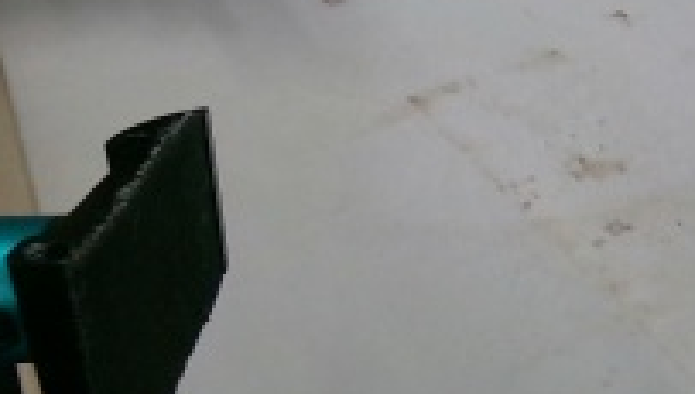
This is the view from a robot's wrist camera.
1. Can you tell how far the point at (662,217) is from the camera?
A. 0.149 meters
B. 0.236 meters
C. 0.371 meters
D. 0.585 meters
B. 0.236 meters
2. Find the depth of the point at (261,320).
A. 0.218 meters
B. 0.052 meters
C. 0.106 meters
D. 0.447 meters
A. 0.218 meters
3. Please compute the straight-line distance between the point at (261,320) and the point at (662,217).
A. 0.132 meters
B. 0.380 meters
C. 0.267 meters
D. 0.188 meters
A. 0.132 meters
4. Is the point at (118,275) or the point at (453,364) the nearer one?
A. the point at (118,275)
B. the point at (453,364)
A. the point at (118,275)
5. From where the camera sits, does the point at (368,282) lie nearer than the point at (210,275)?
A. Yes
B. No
B. No
